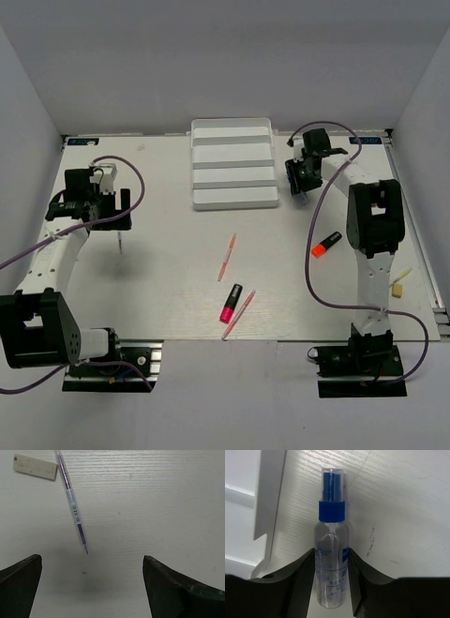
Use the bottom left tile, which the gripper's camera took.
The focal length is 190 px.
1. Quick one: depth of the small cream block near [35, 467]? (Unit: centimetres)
22.9 cm
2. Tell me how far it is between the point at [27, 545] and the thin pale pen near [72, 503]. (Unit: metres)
0.090 m
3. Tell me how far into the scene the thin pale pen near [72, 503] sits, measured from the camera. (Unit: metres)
0.245 m
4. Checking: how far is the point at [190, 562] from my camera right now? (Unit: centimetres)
29.0 cm
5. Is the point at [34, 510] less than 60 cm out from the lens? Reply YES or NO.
YES
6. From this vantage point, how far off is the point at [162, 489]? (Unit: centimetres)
26.3 cm
